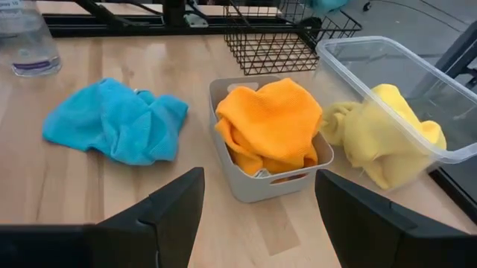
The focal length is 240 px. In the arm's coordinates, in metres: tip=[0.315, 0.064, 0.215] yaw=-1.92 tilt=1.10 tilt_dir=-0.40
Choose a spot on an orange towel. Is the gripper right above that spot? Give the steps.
Orange towel: pixel (267, 126)
Where the gripper would land: below the image
Offset right in the image ≈ 0.038 m
Offset up in the image ≈ 0.165 m
Image right, in the arm's axes = (cos(yaw), sin(yaw)) = (cos(-1.92), sin(-1.92)) = (-0.342, -0.940)
Image up, in the arm's axes = (-sin(yaw), cos(yaw)) = (0.940, -0.342)
Move = offset right × image right + offset up × image up = 0.038 × (-0.342, -0.940) + 0.165 × (0.940, -0.342) = (0.142, -0.092) m
Target = tip + move = (0.315, 0.064) + (0.142, -0.092) = (0.457, -0.028) m
Length of the move = √(0.142² + (-0.092)²) = 0.169 m
Lined up (within 0.02 m)? 0.169 ≥ 0.02, so no
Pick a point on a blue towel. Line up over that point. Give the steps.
Blue towel: pixel (113, 120)
Where the gripper would land: below the image
Offset right in the image ≈ -0.177 m
Offset up in the image ≈ 0.184 m
Image right, in the arm's axes = (cos(yaw), sin(yaw)) = (cos(-1.92), sin(-1.92)) = (-0.342, -0.940)
Image up, in the arm's axes = (-sin(yaw), cos(yaw)) = (0.940, -0.342)
Move = offset right × image right + offset up × image up = -0.177 × (-0.342, -0.940) + 0.184 × (0.940, -0.342) = (0.233, 0.103) m
Target = tip + move = (0.315, 0.064) + (0.233, 0.103) = (0.548, 0.167) m
Length of the move = √(0.233² + 0.103²) = 0.255 m
Lined up to begin with (within 0.02 m)? 0.255 ≥ 0.02, so no
